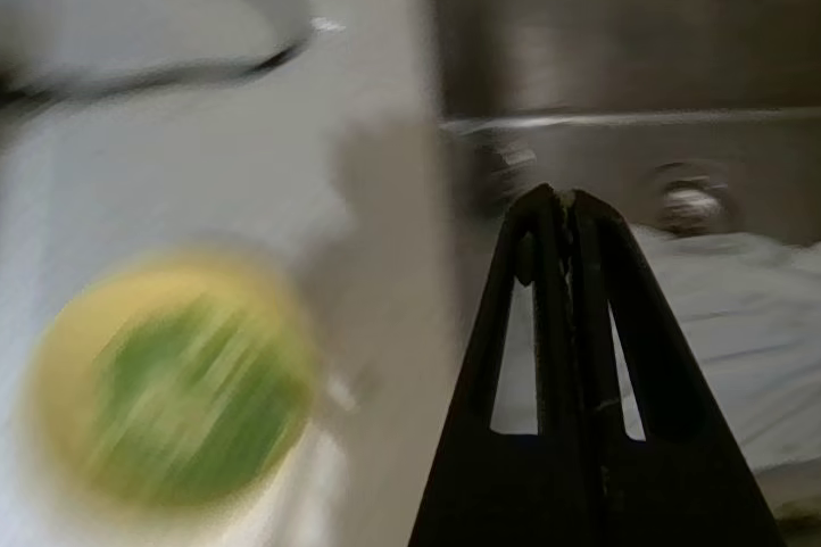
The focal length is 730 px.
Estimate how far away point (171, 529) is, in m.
0.334
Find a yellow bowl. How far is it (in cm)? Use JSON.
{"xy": [175, 367], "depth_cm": 34.3}
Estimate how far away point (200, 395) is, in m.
0.341
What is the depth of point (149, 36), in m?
0.410
